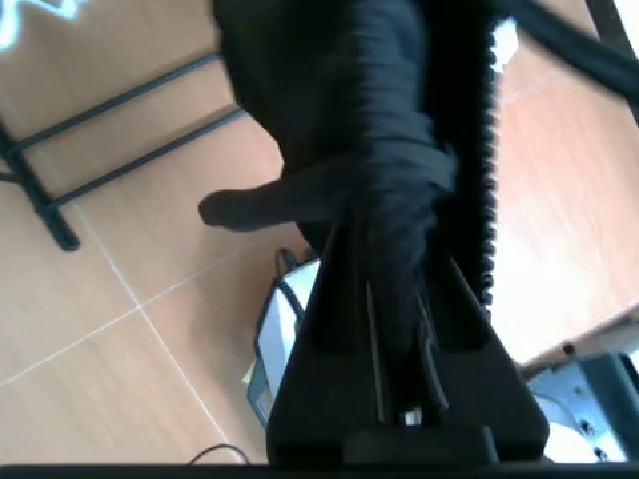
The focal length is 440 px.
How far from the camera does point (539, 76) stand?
1.367 meters

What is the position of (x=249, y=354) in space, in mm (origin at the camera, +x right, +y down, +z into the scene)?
(-198, 331, 1266)

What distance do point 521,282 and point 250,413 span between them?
3.062 feet

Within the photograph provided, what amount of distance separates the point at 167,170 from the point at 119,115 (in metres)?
0.186

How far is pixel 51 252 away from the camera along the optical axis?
3.840 feet

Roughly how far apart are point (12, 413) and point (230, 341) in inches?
22.52

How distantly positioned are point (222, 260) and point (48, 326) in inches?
18.71

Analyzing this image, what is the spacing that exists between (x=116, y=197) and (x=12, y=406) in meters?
0.602

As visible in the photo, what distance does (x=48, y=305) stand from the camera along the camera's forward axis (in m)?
1.175

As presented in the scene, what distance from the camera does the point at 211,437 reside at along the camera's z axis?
4.087ft

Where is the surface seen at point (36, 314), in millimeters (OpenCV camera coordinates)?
(-733, 196, 1171)

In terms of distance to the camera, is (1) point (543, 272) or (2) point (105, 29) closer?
(2) point (105, 29)

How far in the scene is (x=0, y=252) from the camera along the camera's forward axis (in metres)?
1.151

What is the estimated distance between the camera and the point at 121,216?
1.196 meters

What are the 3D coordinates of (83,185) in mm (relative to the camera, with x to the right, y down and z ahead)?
(-615, -141, 1172)

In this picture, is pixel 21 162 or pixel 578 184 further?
pixel 578 184

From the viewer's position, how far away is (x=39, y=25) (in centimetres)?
114.4

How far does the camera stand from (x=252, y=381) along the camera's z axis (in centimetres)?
104.8

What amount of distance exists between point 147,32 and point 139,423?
106.0 cm

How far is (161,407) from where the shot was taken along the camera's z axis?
4.028ft

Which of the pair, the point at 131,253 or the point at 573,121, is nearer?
the point at 131,253
